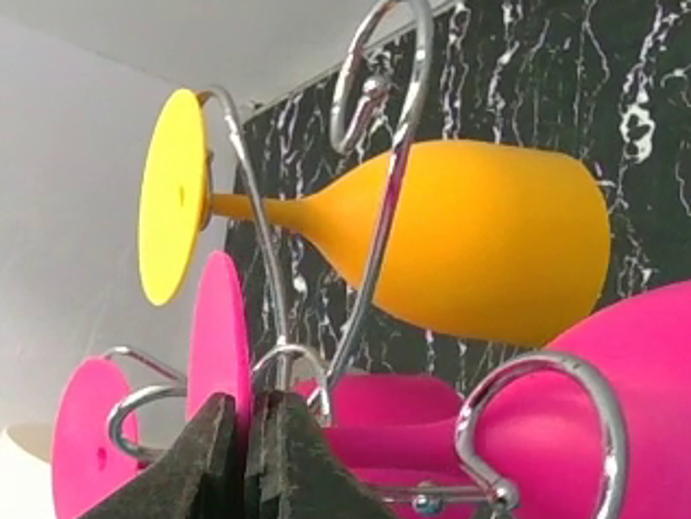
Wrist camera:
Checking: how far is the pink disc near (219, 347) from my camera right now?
From the viewpoint of this photo, the pink disc near (219, 347) is 15.6 cm away.
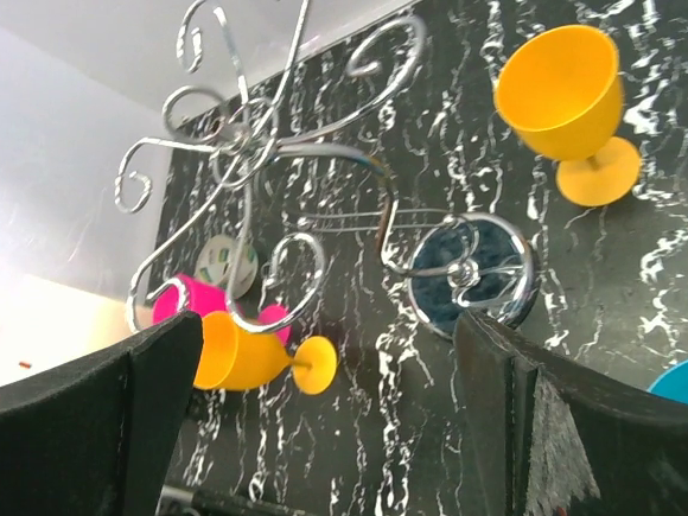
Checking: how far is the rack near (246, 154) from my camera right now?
From the viewpoint of this photo, the rack near (246, 154) is 26.9 cm away.
